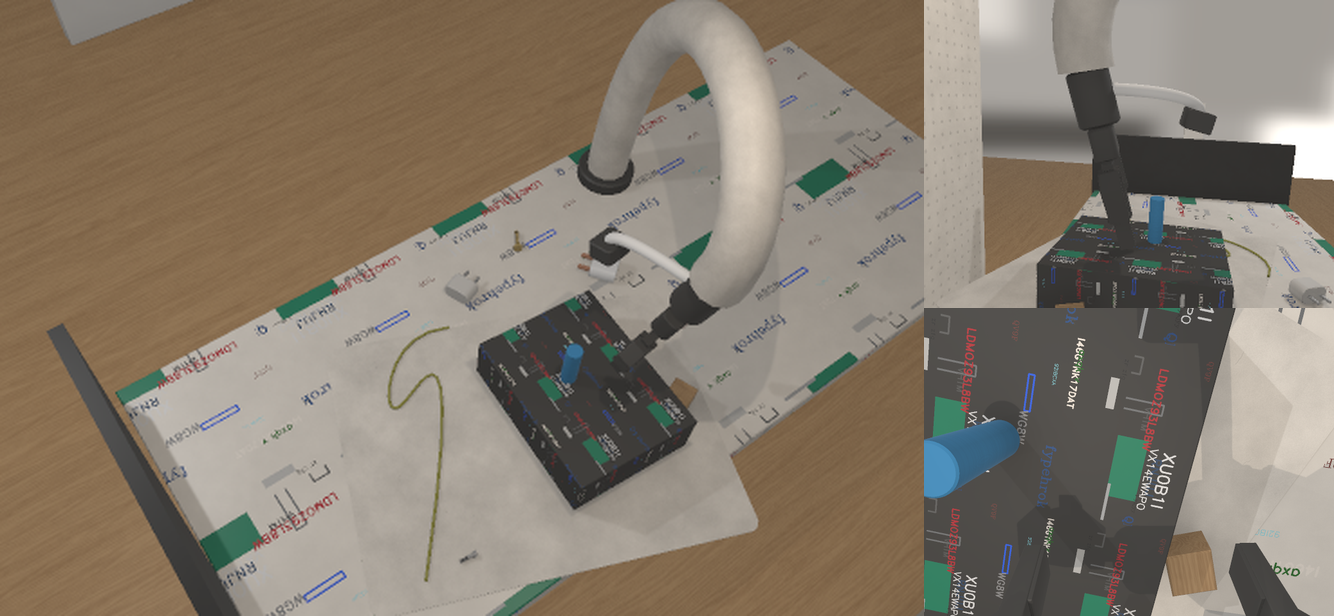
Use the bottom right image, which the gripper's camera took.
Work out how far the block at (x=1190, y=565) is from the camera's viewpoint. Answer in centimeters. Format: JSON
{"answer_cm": 23}
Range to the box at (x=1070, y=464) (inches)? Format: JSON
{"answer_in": 7}
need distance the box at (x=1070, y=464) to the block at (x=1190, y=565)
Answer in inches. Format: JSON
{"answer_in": 5}
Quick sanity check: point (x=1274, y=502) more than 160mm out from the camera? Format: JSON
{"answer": true}
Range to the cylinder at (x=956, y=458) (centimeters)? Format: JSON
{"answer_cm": 11}
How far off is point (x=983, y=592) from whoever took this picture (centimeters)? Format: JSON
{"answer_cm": 19}
